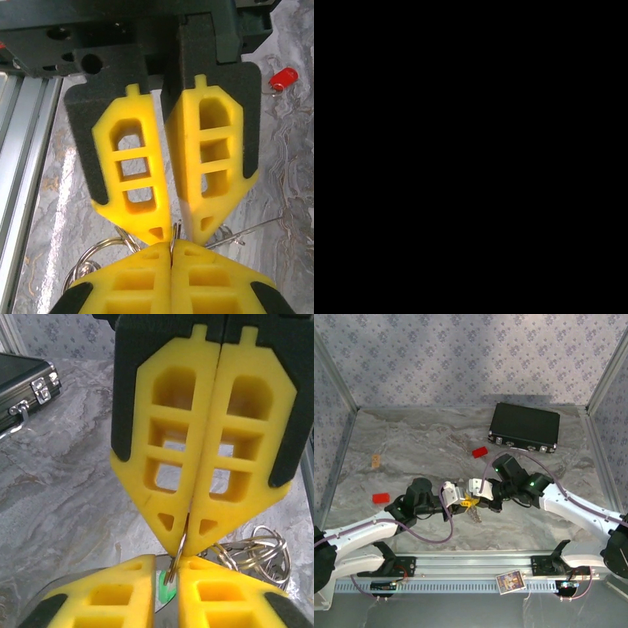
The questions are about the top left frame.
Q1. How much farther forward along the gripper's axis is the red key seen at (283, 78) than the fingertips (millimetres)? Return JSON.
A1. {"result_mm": 275}

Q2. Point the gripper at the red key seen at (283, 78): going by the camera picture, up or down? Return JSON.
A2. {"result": "up"}

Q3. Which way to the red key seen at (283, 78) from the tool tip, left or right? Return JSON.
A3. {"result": "right"}

